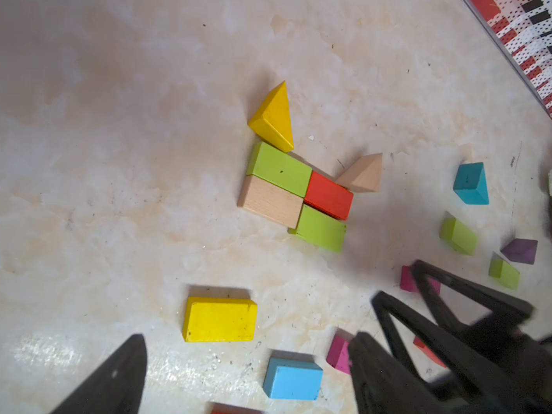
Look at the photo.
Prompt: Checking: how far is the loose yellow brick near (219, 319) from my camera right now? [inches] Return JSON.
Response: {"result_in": 8.5}

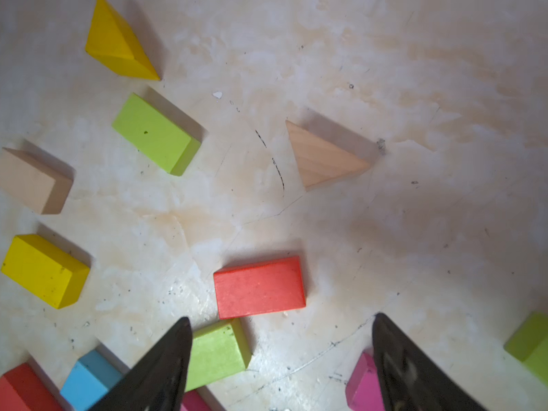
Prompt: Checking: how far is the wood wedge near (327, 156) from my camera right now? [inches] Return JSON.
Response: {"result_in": 5.3}

